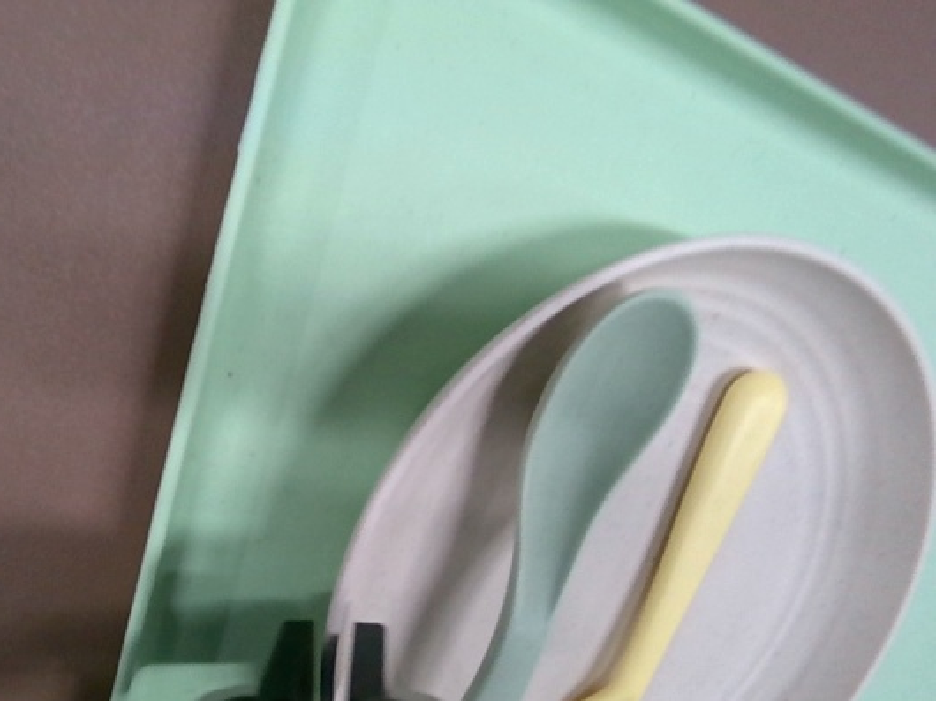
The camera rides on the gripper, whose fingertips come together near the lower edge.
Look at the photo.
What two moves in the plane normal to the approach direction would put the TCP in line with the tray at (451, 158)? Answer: right 2.7 centimetres, up 12.3 centimetres
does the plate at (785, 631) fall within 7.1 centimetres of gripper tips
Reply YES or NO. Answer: NO
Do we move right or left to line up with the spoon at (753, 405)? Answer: right
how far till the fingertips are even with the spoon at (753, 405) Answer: 2.9 centimetres
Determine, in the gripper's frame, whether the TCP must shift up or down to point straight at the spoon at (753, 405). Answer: up
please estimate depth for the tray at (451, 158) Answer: 14.9 centimetres
